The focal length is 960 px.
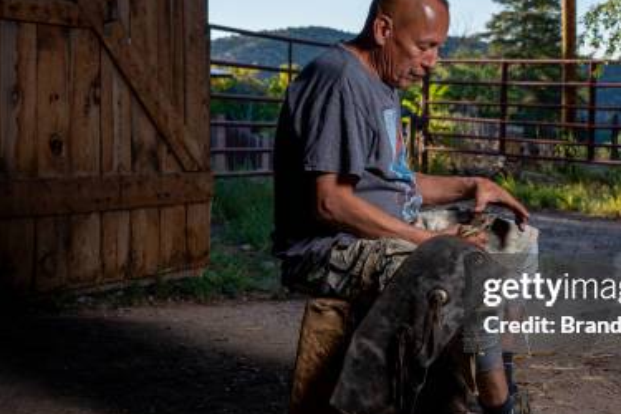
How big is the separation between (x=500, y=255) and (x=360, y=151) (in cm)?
65

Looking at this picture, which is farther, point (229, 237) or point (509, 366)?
point (229, 237)

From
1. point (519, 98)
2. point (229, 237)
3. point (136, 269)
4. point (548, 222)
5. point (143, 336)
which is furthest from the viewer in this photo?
point (519, 98)

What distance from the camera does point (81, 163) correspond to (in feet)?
18.1

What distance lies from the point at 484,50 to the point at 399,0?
51.3 m

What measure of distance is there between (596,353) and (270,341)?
1.64 meters

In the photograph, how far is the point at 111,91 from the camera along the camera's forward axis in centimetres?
563

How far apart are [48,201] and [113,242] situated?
53cm

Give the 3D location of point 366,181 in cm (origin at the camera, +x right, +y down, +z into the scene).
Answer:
(17, -8, 288)

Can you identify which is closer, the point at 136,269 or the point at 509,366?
the point at 509,366

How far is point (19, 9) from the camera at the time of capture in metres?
5.12

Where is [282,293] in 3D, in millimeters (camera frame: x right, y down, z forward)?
(-178, 556, 6152)

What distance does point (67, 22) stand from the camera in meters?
5.36

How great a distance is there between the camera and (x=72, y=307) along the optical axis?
214 inches

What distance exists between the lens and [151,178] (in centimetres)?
587

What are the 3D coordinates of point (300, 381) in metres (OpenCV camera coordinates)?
(-0.03, 0.52, 2.87)

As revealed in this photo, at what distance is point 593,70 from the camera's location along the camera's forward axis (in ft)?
43.9

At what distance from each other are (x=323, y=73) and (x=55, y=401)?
1869 millimetres

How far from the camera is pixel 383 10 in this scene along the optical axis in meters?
2.86

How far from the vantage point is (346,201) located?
2.72 meters

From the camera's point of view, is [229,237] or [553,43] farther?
[553,43]

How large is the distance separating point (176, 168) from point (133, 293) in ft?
2.81

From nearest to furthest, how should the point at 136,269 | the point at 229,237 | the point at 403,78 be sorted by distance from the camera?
the point at 403,78 → the point at 136,269 → the point at 229,237
